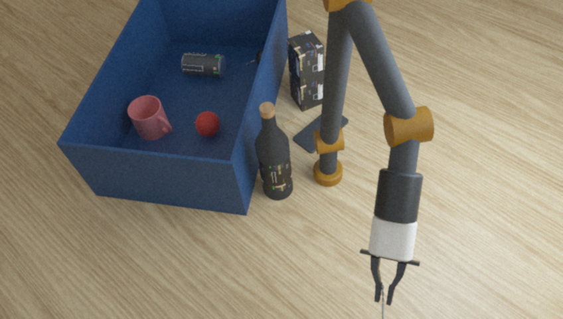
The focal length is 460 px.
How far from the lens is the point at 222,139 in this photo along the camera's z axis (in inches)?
49.35

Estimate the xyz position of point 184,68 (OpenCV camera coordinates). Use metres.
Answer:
(-0.290, -0.270, 1.365)

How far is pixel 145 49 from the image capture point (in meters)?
1.34

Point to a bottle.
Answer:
[273, 156]

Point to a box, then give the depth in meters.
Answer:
(306, 70), 1.172 meters

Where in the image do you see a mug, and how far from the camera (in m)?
(151, 124), 1.221 m

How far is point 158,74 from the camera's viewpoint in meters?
1.42

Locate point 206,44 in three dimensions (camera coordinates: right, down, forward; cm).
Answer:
(-24.2, -37.2, 148.5)

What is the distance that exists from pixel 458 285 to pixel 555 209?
313 mm

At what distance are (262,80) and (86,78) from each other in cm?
65.0

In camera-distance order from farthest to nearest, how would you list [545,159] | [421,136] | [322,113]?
[545,159]
[322,113]
[421,136]

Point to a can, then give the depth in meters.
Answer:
(204, 64), 1.348 meters

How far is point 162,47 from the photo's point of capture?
1.45 meters

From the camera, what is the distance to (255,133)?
3.652 feet

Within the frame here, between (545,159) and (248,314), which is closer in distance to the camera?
(248,314)

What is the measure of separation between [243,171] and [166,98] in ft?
1.51

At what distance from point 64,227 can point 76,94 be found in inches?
18.19

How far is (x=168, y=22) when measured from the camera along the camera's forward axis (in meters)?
1.44

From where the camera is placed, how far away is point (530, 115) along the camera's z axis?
1230 millimetres

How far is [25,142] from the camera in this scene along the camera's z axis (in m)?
1.30
